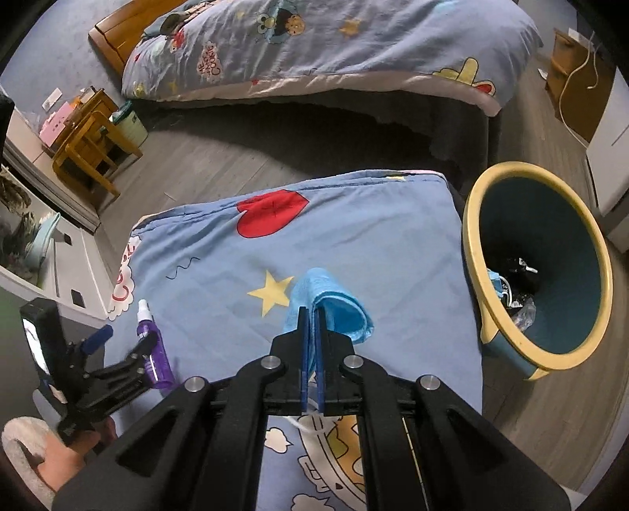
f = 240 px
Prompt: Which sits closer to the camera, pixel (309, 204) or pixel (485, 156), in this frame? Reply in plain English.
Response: Pixel (309, 204).

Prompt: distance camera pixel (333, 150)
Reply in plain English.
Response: Maybe 64.0 cm.

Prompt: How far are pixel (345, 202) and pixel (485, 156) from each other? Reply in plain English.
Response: Looks like 33.8 cm.

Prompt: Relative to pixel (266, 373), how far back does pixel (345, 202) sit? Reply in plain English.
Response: Approximately 20.0 cm.

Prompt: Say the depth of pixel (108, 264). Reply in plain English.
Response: That's 71.7 cm.

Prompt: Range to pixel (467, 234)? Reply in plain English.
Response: Maybe 19.9 cm.

